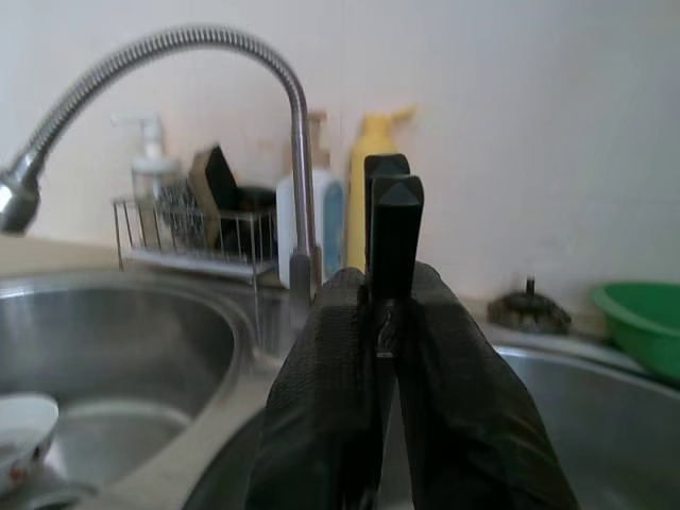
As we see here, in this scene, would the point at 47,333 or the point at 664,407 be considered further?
the point at 47,333

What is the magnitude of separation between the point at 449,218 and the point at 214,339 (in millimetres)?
262

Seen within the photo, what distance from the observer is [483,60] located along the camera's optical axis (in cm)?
40.0

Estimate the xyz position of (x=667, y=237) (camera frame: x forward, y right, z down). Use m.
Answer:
(0.383, 0.295, -0.010)

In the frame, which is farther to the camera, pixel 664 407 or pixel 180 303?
pixel 180 303

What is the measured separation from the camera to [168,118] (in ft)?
1.694

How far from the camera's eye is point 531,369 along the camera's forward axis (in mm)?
348

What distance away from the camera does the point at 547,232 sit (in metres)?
0.416

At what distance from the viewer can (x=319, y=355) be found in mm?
64

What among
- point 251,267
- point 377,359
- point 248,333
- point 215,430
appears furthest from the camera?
point 251,267

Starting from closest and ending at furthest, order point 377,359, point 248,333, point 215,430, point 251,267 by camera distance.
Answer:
point 377,359 → point 215,430 → point 248,333 → point 251,267

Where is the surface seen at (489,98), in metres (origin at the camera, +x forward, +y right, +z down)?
(0.406, 0.143, -0.142)

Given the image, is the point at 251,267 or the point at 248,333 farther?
the point at 251,267

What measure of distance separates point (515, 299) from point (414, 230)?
36.4 cm

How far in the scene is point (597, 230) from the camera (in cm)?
40.1

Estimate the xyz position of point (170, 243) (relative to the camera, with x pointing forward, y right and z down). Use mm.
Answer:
(502, -195, -5)

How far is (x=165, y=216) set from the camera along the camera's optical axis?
48.9 cm

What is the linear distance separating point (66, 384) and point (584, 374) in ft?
1.664

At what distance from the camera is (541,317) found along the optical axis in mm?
383

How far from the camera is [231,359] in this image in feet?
1.233

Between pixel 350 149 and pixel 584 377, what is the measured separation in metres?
0.298

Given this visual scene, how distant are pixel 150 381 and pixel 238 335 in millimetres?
159

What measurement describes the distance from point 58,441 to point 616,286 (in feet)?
1.832
